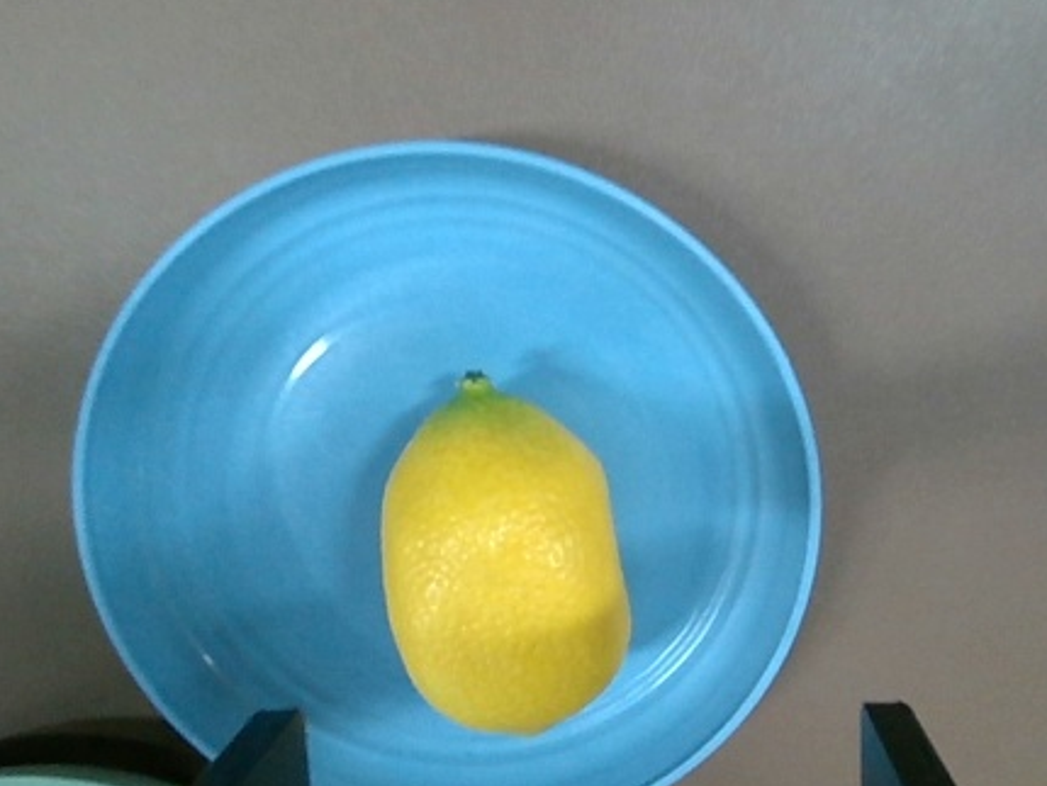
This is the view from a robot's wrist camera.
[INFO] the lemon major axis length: 8.8 cm
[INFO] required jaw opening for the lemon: 5.5 cm
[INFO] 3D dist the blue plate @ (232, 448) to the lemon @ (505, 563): 9.2 cm
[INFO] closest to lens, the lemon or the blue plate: The lemon
